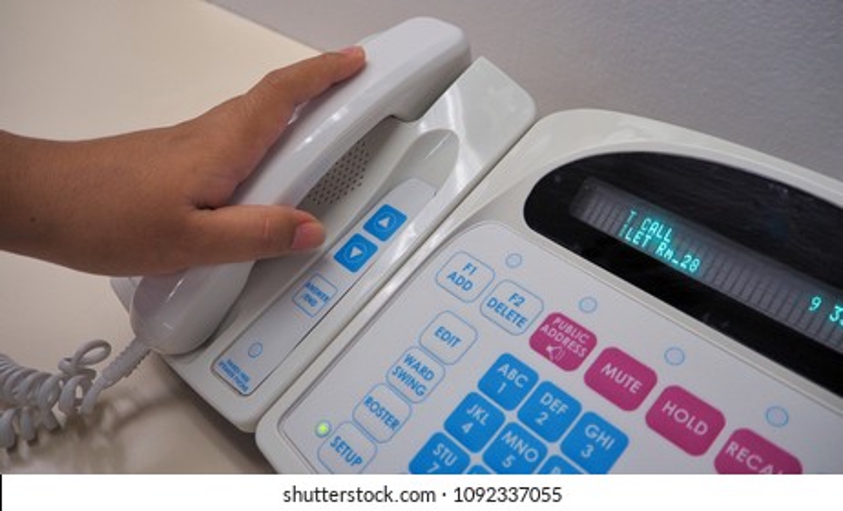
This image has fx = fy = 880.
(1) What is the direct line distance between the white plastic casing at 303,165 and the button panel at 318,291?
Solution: 2.2 inches
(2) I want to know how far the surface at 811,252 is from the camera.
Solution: 13.0 inches
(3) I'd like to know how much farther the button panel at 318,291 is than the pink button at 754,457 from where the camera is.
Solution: 3.3 inches
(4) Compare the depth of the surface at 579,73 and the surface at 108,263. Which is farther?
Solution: the surface at 579,73
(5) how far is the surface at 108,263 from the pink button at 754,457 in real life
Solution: 10.7 inches
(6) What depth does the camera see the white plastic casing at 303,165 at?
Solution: 15.3 inches
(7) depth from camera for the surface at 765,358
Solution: 12.7 inches
